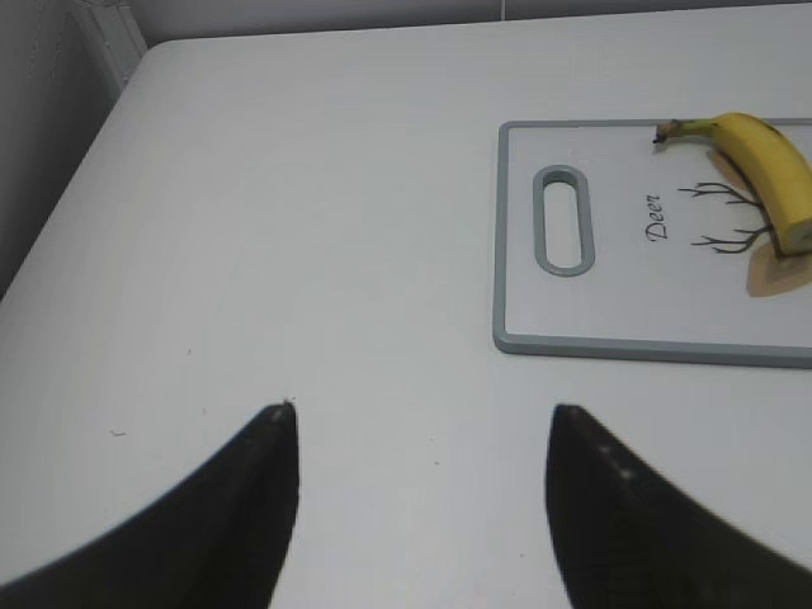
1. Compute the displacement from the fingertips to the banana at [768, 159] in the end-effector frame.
right 24 cm, up 0 cm, forward 34 cm
